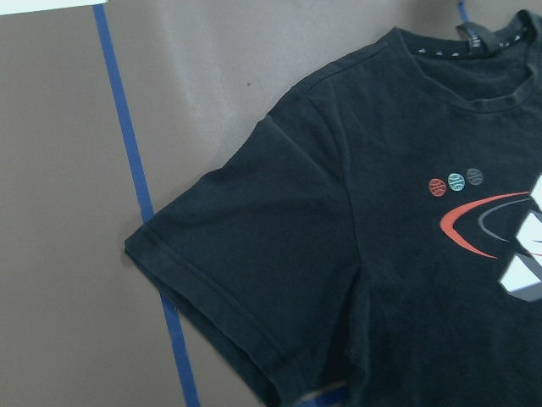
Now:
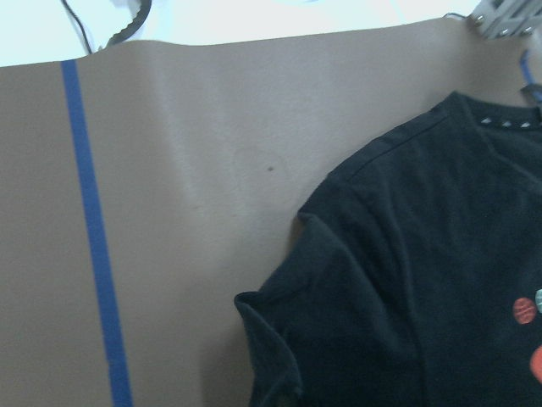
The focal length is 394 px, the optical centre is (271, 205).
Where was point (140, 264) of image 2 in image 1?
[155, 146]
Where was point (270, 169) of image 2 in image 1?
[248, 84]
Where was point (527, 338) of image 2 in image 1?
[435, 205]
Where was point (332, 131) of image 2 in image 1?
[297, 57]
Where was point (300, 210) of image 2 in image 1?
[267, 113]
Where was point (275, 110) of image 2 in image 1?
[253, 41]
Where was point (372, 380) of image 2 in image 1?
[316, 224]
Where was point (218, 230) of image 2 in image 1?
[210, 125]
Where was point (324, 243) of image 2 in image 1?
[286, 134]
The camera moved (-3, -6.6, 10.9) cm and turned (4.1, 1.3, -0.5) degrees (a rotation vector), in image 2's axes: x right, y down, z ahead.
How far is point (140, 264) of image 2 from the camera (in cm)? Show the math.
Match in image 1: (155, 146)
Lens distortion: small
With the camera's turn undone = (155, 146) rotated by (-4.1, -1.3, 0.5) degrees = (147, 173)
Disparity in y = 173 − 264 = -91 px
Pixels from centre = 173 − 205 = -32 px
Depth = (focal length × move down − pixels from centre × move ahead) ÷ disparity = (394 × (-6.6) − (-32) × 10.9) ÷ (-91) = (-2600.4 − (-348.8)) ÷ (-91) = -2251.6 ÷ (-91) = 24.7 cm
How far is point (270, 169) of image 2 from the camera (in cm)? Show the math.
Match in image 1: (248, 84)
Lens distortion: small
With the camera's turn undone = (248, 84) rotated by (-4.1, -1.3, 0.5) degrees = (240, 114)
Disparity in y = 114 − 169 = -55 px
Pixels from centre = 114 − 205 = -91 px
Depth = (focal length × move down − pixels from centre × move ahead) ÷ disparity = (394 × (-6.6) − (-91) × 10.9) ÷ (-55) = (-2600.4 − (-991.9)) ÷ (-55) = -1608.5 ÷ (-55) = 29.2 cm
